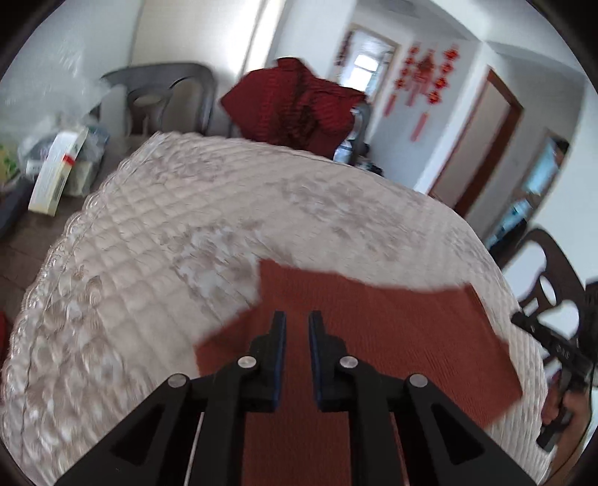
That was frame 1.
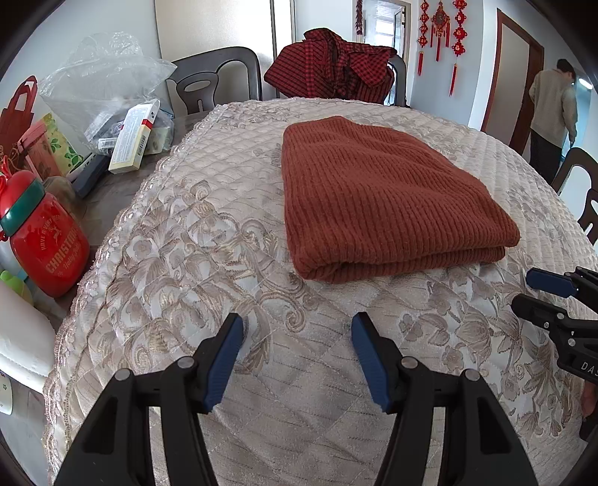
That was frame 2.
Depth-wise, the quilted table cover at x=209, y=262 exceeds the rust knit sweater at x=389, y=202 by 3 centimetres.
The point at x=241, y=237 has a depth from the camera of 17 centimetres.
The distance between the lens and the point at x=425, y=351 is 11 centimetres.
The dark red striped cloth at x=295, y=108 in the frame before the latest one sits 58 centimetres from the camera.
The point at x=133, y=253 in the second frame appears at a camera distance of 16 centimetres.
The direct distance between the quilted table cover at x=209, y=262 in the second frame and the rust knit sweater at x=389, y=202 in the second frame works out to 12 centimetres.
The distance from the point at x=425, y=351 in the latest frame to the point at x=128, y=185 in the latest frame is 38 centimetres.
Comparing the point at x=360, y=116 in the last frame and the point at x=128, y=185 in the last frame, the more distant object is the point at x=360, y=116 in the last frame.
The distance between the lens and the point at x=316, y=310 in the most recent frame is 13 centimetres.
